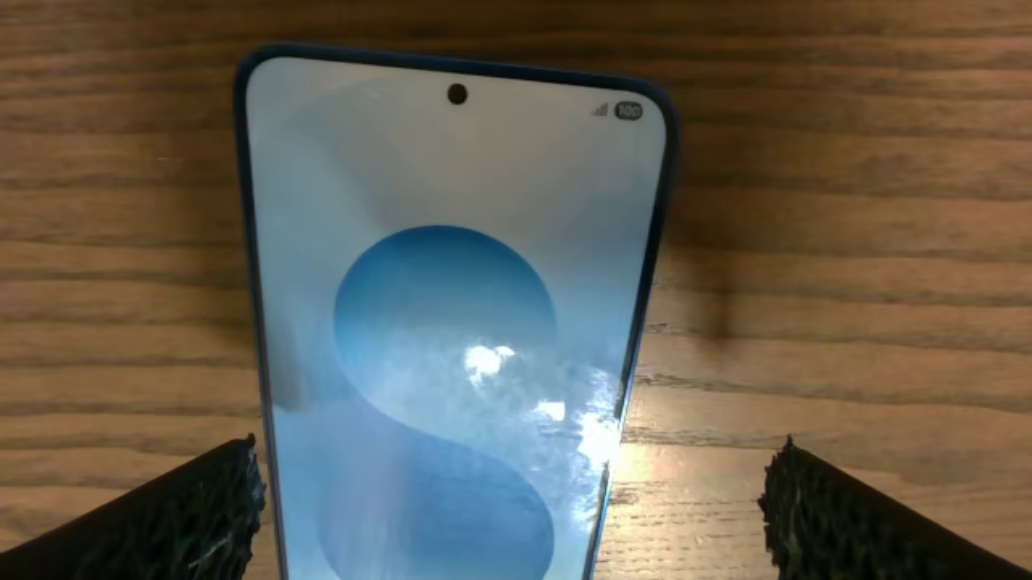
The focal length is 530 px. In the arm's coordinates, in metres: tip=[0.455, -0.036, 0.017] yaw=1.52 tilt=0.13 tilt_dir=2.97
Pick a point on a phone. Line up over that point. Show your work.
Phone: at (457, 179)
Spot straight below the gripper: (515, 428)
Offset right in the picture ≈ -0.011 m
Offset up in the picture ≈ 0.052 m
Picture right, in the arm's axes = (cos(yaw), sin(yaw)) = (cos(1.52), sin(1.52)) = (0.051, 0.999)
Picture up, in the arm's axes = (-sin(yaw), cos(yaw)) = (-0.999, 0.051)
Move = offset right × picture right + offset up × picture up = -0.011 × (0.051, 0.999) + 0.052 × (-0.999, 0.051) = (-0.053, -0.008) m
New position = tip + move = (0.455, -0.036) + (-0.053, -0.008) = (0.402, -0.044) m
Distance to move = √((-0.053)² + (-0.008)²) = 0.054 m
Lined up before moving (within 0.02 m)? 0.054 ≥ 0.02, so no
